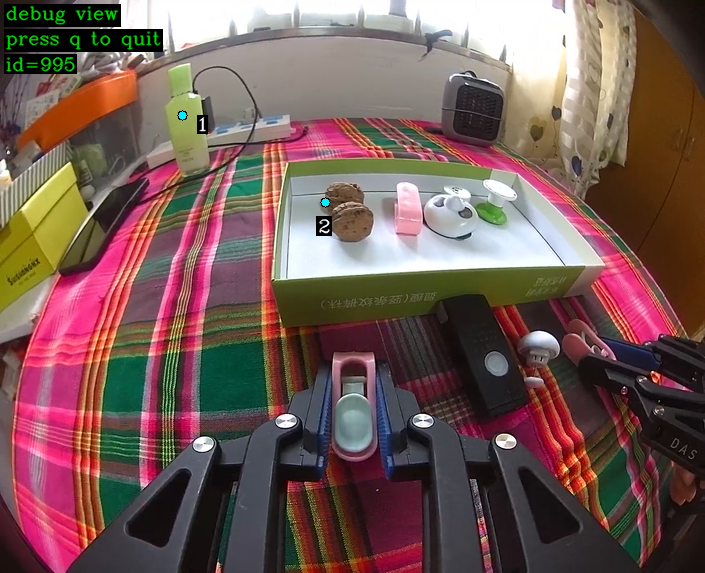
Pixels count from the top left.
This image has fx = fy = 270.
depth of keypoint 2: 20.3 centimetres
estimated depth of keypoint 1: 22.2 centimetres
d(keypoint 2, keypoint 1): 23.4 centimetres
